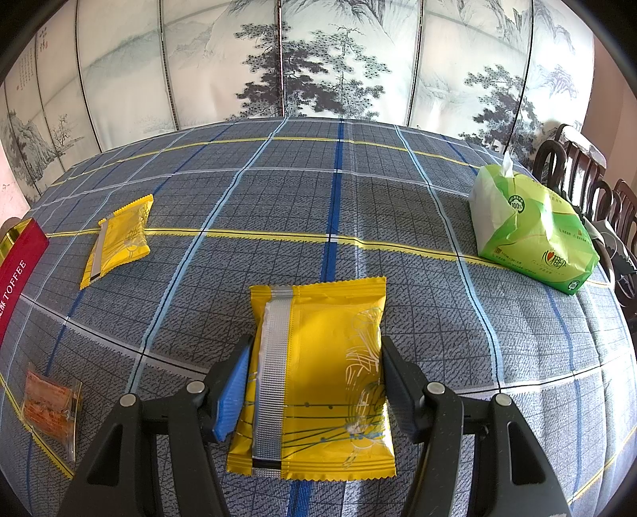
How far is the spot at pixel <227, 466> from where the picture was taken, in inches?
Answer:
Roughly 3 inches.
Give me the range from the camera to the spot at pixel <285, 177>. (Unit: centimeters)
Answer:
The camera is 24 centimeters from the spot at pixel <285, 177>.
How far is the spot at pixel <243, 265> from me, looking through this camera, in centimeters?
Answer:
Approximately 16 centimeters.
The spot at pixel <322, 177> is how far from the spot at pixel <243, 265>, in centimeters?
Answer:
~13 centimeters
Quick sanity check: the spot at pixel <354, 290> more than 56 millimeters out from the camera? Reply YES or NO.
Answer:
YES
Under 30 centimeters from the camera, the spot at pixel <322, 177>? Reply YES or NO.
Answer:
YES
